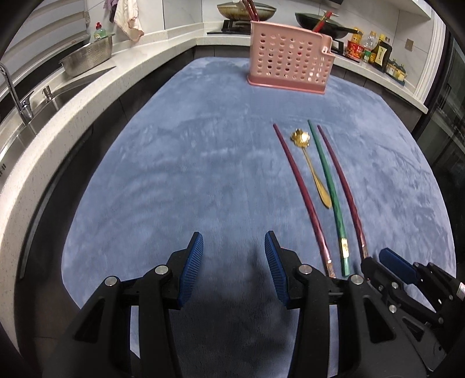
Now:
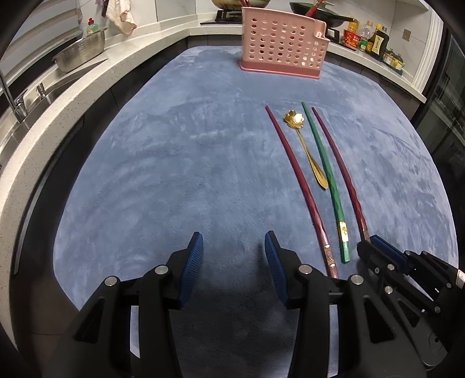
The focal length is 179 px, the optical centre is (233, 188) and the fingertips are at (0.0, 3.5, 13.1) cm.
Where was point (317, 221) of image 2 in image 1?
[320, 238]
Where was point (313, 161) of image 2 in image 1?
[318, 180]
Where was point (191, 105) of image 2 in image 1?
[201, 121]
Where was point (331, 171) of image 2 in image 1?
[334, 190]
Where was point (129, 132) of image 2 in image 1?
[139, 145]
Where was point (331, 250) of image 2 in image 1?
[332, 265]
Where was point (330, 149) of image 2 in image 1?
[334, 167]
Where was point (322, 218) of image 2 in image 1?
[325, 235]
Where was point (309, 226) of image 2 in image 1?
[313, 242]
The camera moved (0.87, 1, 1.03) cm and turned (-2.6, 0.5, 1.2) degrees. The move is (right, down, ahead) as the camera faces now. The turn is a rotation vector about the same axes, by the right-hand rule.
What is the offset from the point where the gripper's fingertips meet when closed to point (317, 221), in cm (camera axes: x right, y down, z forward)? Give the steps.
Match in image 1: (320, 238)
Lens distortion: too large to triangulate
Depth ~ 15.1 cm
Right of the camera ~ 7.8 cm
Down from the camera ~ 3.1 cm
Offset = (right, down, depth) - fingertips = (7.8, 3.1, 15.1) - (0.0, 3.5, 13.1) = (7.8, -0.4, 2.0) cm
Would closing now pinch that exact spot? no
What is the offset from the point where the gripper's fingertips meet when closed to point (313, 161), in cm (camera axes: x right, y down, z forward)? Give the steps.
Match in image 1: (318, 180)
Lens distortion: small
Corrected for the turn = (318, 180) rotated by (2.6, -0.5, -1.2) degrees = (316, 170)
Parallax in y = 170 - 161 = 9 px, too small to triangulate
Depth ~ 19.0 cm
Right of the camera ~ 9.2 cm
Down from the camera ~ -3.2 cm
Offset = (right, down, depth) - fingertips = (9.2, -3.2, 19.0) - (0.0, 3.5, 13.1) = (9.2, -6.7, 5.9) cm
Would closing now pinch that exact spot? no
